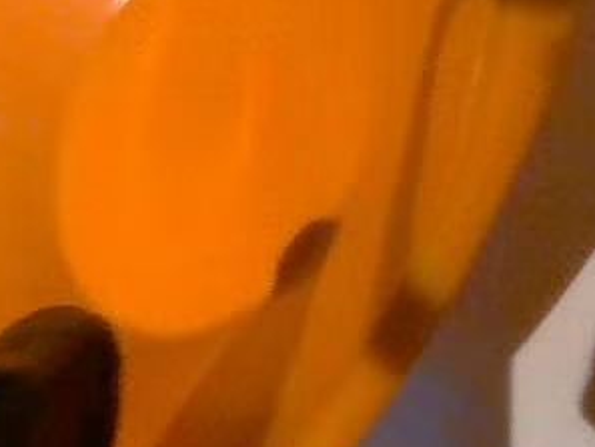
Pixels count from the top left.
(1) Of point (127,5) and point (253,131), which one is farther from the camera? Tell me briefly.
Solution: I'd go with point (127,5).
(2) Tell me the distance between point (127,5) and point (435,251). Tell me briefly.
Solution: Around 15.2 centimetres, point to point.
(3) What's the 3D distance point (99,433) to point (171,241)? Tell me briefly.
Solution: Looks like 8.3 centimetres.
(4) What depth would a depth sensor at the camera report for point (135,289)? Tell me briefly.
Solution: It's roughly 17.4 centimetres from the lens.
